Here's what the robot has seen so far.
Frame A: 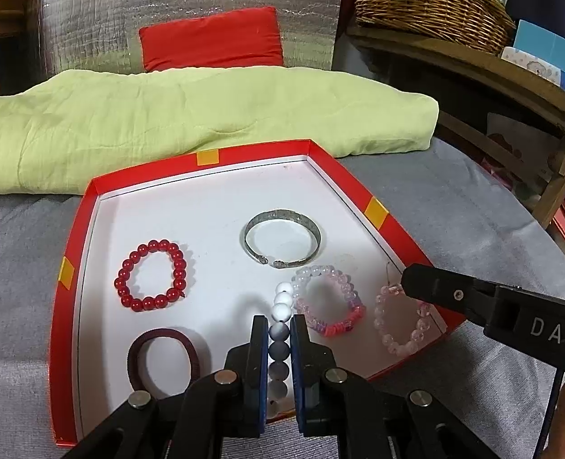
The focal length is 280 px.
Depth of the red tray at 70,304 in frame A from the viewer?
~15 cm
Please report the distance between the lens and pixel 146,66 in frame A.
~63 cm
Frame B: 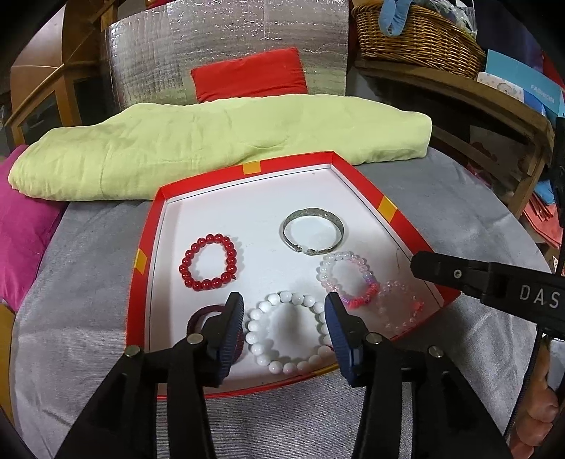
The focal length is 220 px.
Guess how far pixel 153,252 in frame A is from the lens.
~21 cm
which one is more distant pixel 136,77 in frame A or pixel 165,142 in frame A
Pixel 136,77 in frame A
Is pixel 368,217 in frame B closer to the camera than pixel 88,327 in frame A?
No
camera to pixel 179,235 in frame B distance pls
~23 cm
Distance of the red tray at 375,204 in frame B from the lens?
~24 cm
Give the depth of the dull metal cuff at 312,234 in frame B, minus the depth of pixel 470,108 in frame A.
-48 cm
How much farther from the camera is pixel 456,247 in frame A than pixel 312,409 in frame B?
14 cm
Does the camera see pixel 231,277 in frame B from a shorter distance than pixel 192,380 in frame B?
No
